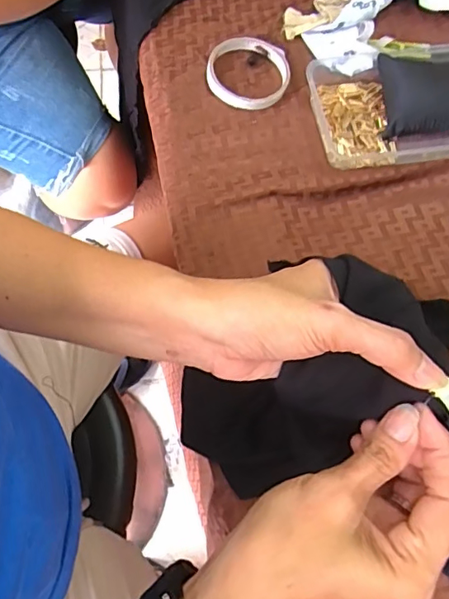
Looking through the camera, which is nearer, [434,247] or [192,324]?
[192,324]

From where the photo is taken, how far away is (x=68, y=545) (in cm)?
44.5

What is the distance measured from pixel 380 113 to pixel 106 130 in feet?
1.23

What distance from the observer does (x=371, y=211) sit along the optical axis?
19.52 inches

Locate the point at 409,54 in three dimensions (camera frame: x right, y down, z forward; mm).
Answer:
(189, -253, 515)

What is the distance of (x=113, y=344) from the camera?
0.30 m

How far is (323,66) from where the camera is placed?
1.654 ft

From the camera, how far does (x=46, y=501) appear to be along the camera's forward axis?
16.05 inches

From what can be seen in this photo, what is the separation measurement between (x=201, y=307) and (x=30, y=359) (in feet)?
0.95

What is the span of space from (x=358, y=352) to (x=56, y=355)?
1.146ft

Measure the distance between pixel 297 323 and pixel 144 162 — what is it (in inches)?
20.78

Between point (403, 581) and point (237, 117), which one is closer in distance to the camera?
point (403, 581)

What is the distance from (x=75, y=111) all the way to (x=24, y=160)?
100 millimetres

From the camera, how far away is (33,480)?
1.281ft

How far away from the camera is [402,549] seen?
25.0cm

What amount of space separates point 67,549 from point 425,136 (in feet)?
1.68

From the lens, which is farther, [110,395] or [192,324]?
[110,395]

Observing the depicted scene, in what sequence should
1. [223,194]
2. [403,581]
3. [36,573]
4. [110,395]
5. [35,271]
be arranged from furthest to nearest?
[110,395] > [223,194] > [36,573] > [35,271] > [403,581]

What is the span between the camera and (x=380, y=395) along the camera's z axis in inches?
11.12

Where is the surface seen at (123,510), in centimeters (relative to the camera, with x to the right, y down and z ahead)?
(-11.6, 23.3, 57.4)

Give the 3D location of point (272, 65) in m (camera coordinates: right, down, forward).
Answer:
(0.051, -0.250, 0.518)

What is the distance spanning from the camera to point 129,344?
0.969 ft

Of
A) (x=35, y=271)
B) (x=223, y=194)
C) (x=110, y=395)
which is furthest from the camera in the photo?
(x=110, y=395)
